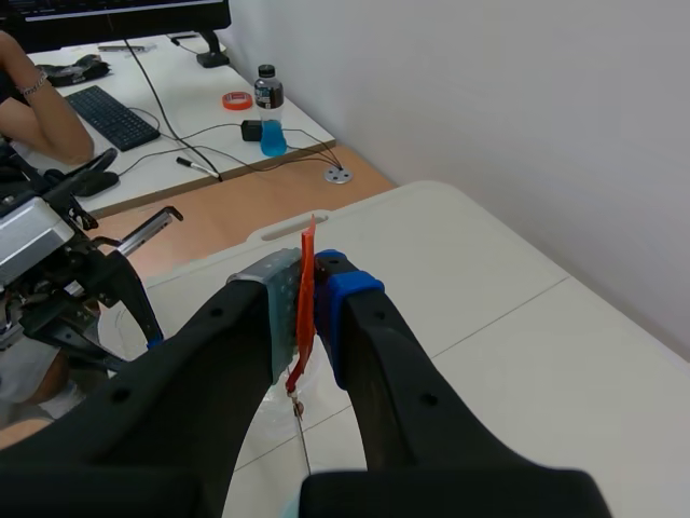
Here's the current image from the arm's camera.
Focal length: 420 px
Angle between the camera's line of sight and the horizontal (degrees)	45°
